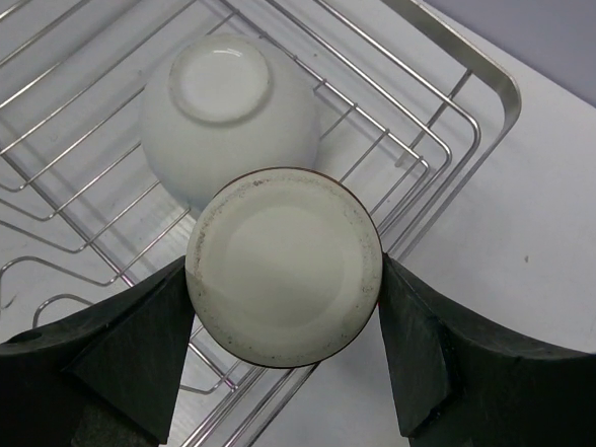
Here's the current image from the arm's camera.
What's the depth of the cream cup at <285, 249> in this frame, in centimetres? About 12.7 centimetres.
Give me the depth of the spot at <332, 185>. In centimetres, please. Estimated at 12.9 centimetres.
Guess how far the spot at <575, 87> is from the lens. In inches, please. I'd estimate 12.3 inches.
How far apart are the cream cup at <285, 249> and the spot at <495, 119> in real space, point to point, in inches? They're about 10.1 inches apart.
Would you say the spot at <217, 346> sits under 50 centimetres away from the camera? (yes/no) Yes.
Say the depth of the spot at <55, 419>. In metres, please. The camera is 0.066 metres from the spot at <55, 419>.
